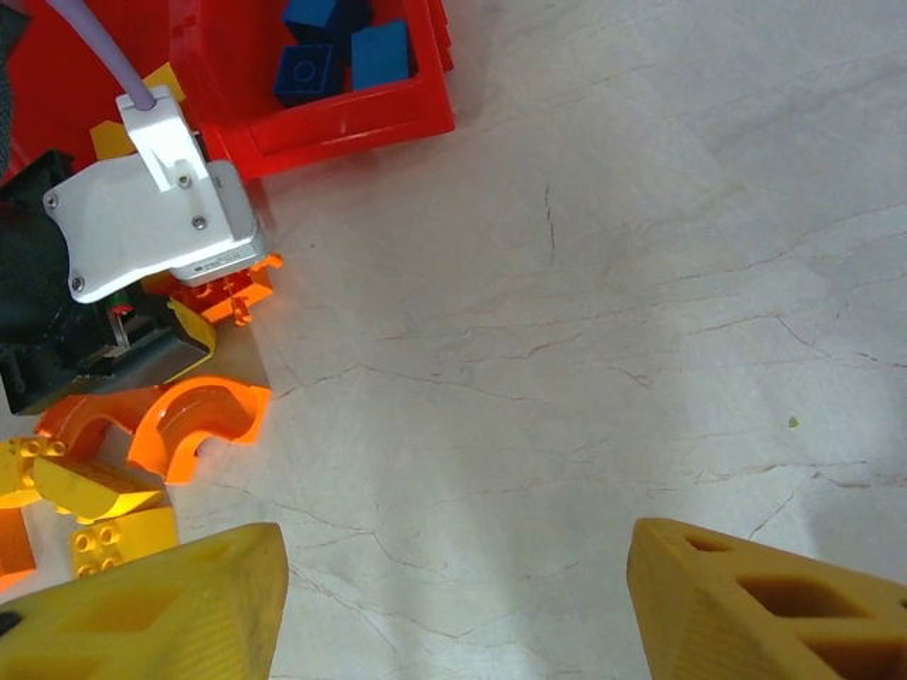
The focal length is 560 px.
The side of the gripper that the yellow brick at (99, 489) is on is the left.
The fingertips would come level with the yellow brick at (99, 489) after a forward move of 15.6 centimetres.
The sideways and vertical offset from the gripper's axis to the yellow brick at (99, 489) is 18.4 centimetres left and 12.5 centimetres down.
